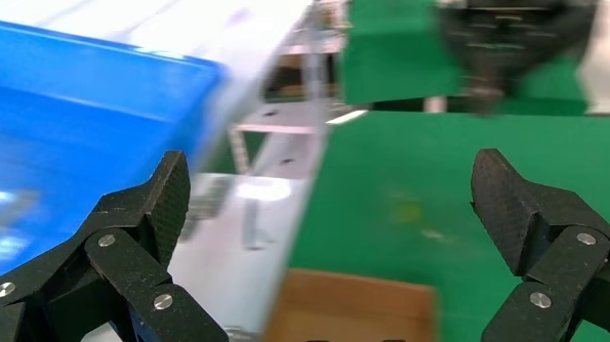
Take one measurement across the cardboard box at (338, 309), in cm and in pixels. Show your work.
Real size ≈ 19.0 cm
Endpoints: (275, 309), (436, 309)
Apparent size = 436 - 275 = 161 px
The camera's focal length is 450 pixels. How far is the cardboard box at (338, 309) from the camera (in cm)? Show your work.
Distance from the camera = focal length · real size / apparent size = 450 · 19.0 / 161 = 53.1 cm
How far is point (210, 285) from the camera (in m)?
0.679
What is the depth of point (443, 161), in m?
0.734
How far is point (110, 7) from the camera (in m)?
0.621
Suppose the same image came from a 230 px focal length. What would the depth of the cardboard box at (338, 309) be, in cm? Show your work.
Distance from the camera = focal length · real size / apparent size = 230 · 19.0 / 161 = 27.1 cm
